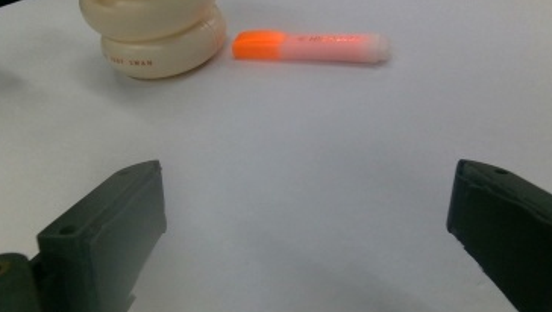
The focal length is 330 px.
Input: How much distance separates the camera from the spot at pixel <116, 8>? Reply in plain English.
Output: 21.4 centimetres or so.
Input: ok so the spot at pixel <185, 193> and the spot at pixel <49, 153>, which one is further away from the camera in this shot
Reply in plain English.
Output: The spot at pixel <49, 153> is the more distant one.
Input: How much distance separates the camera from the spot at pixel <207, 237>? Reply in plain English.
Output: Close to 15.8 centimetres.
